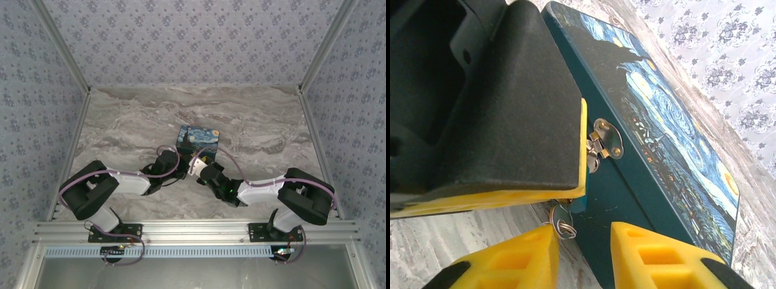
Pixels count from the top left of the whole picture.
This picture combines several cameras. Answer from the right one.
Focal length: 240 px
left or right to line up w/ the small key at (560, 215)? Left, as far as I can tell.
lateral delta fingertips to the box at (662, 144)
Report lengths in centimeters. I'd say 4.6 centimeters right.
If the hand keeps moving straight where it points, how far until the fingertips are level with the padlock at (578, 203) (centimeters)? 1.3 centimeters more.
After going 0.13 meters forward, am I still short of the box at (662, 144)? no
